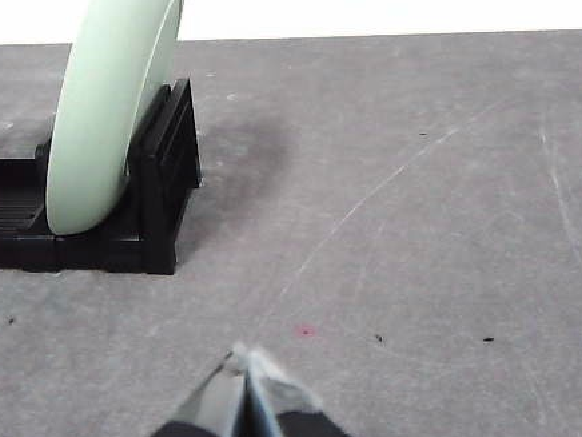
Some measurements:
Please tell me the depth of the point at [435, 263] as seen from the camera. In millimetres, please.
The depth is 360 millimetres.
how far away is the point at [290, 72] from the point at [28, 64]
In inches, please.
My estimate is 12.2 inches.
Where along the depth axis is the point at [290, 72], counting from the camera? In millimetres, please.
It's roughly 648 millimetres from the lens.
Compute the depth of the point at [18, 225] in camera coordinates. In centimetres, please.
39.3 centimetres from the camera.
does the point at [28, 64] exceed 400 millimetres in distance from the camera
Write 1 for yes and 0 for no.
1
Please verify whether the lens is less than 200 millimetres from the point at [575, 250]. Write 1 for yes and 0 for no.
0
